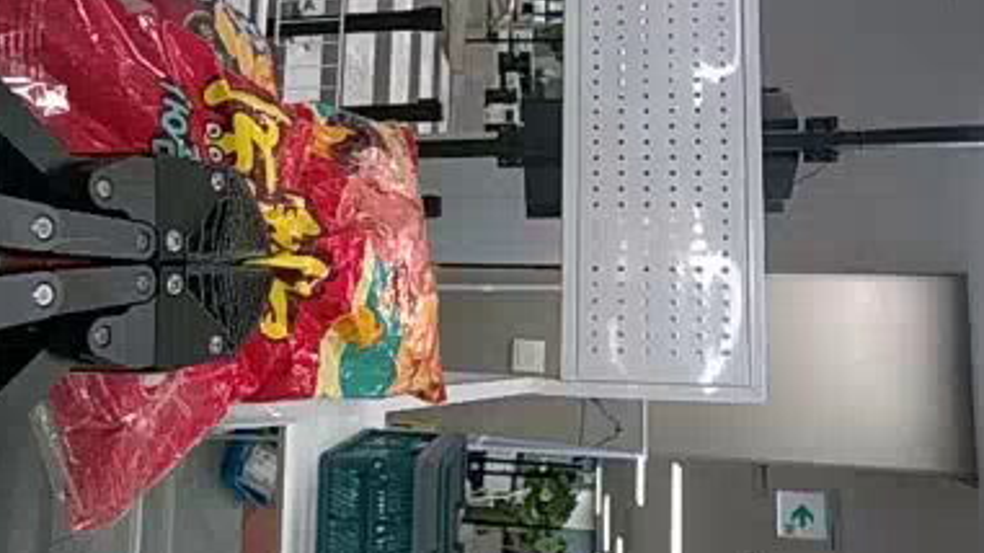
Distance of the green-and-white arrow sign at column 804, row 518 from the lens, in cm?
Estimated at 280.1 centimetres.
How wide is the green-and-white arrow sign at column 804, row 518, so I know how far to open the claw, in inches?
9.1 inches or so.
